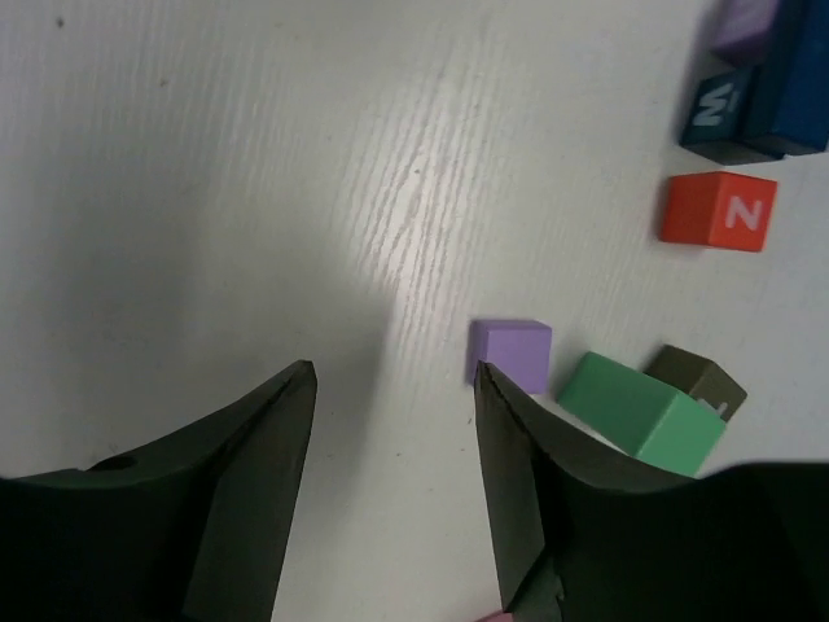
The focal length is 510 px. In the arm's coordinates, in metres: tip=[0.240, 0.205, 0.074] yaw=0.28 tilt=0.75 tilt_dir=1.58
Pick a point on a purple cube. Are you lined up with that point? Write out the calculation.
Purple cube: at (516, 346)
Where the gripper would land if it went straight down: (362, 333)
Offset right in the image ≈ 0.062 m
Offset up in the image ≈ -0.004 m
Image right, in the arm's axes = (cos(yaw), sin(yaw)) = (cos(0.28), sin(0.28)) = (0.961, 0.276)
Image up, in the arm's axes = (-sin(yaw), cos(yaw)) = (-0.276, 0.961)
Move = offset right · image right + offset up · image up = 0.062 · (0.961, 0.276) + (-0.004) · (-0.276, 0.961) = (0.061, 0.013) m
Goal = tip + move = (0.240, 0.205) + (0.061, 0.013) = (0.301, 0.218) m
Distance to move = √(0.061² + 0.013²) = 0.062 m
Lined up (within 0.02 m)? 0.062 ≥ 0.02, so no
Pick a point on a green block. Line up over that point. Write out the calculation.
Green block: at (637, 411)
Where the gripper would land if it went straight down: (362, 333)
Offset right in the image ≈ 0.097 m
Offset up in the image ≈ -0.024 m
Image right, in the arm's axes = (cos(yaw), sin(yaw)) = (cos(0.28), sin(0.28)) = (0.961, 0.276)
Image up, in the arm's axes = (-sin(yaw), cos(yaw)) = (-0.276, 0.961)
Move = offset right · image right + offset up · image up = 0.097 · (0.961, 0.276) + (-0.024) · (-0.276, 0.961) = (0.100, 0.004) m
Goal = tip + move = (0.240, 0.205) + (0.100, 0.004) = (0.340, 0.209) m
Distance to move = √(0.100² + 0.004²) = 0.100 m
Lined up before moving (within 0.02 m)? 0.100 ≥ 0.02, so no
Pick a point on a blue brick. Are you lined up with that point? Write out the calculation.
Blue brick: at (723, 96)
Where the gripper would land if it went straight down: (362, 333)
Offset right in the image ≈ 0.146 m
Offset up in the image ≈ 0.099 m
Image right, in the arm's axes = (cos(yaw), sin(yaw)) = (cos(0.28), sin(0.28)) = (0.961, 0.276)
Image up, in the arm's axes = (-sin(yaw), cos(yaw)) = (-0.276, 0.961)
Move = offset right · image right + offset up · image up = 0.146 · (0.961, 0.276) + 0.099 · (-0.276, 0.961) = (0.113, 0.135) m
Goal = tip + move = (0.240, 0.205) + (0.113, 0.135) = (0.353, 0.340) m
Distance to move = √(0.113² + 0.135²) = 0.176 m
Lined up (within 0.02 m)? 0.176 ≥ 0.02, so no
